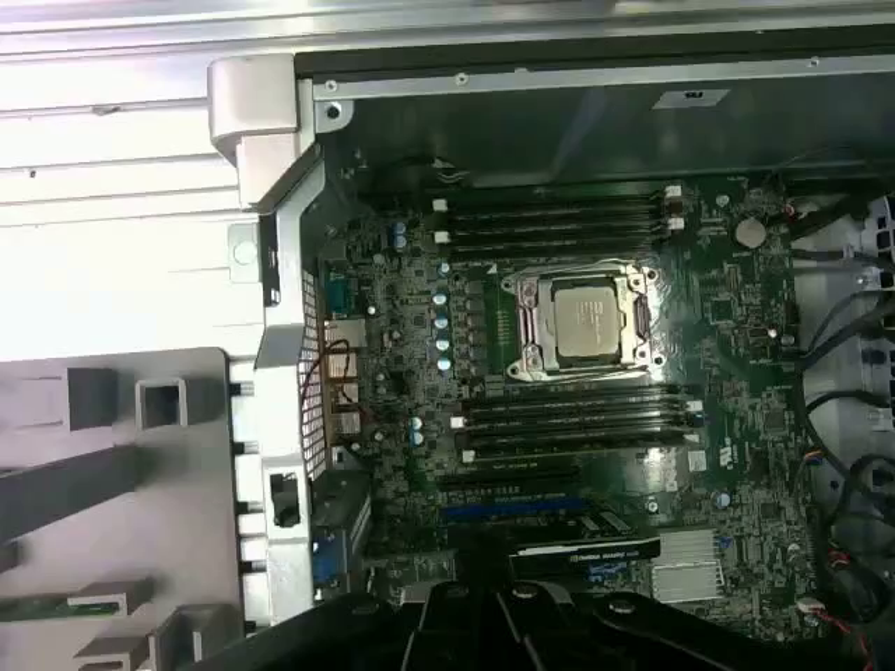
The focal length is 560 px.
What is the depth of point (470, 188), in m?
0.362
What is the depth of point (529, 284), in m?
0.357
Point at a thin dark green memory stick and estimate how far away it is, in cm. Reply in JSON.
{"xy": [56, 608], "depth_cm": 34.3}
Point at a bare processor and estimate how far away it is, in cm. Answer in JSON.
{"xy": [586, 316], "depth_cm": 35.3}
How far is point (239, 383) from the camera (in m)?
0.373
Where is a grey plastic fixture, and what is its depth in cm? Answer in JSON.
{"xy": [195, 505], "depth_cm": 36.3}
